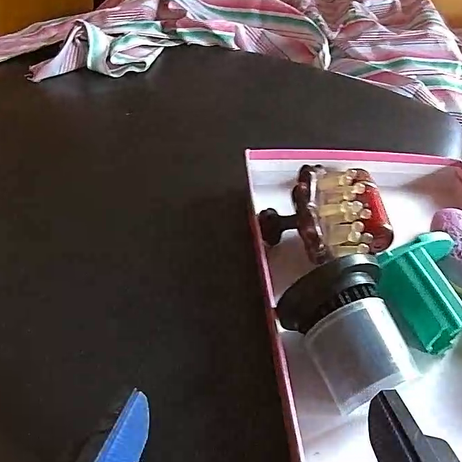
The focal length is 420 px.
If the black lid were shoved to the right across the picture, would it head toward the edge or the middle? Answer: the edge
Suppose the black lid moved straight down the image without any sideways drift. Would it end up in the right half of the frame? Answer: yes
